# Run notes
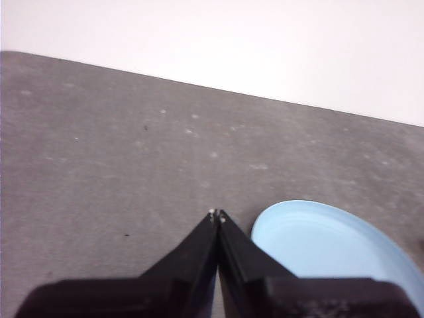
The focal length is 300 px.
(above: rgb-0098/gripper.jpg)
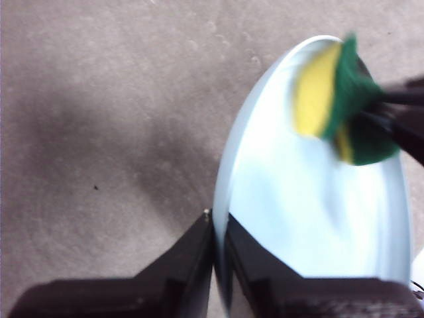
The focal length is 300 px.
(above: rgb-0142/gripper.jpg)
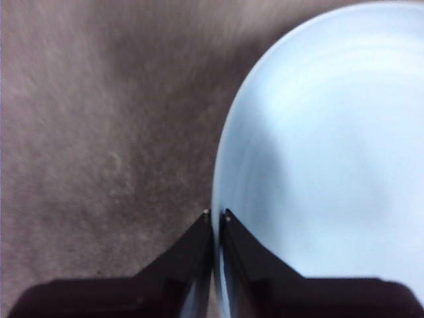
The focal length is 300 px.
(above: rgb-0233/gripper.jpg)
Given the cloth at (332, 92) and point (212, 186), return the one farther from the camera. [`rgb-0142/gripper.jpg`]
point (212, 186)

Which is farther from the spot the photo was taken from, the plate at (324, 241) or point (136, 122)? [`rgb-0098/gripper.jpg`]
point (136, 122)

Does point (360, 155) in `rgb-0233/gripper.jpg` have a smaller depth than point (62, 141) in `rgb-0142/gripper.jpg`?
yep

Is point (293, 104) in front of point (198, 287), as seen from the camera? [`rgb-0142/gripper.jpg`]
nope

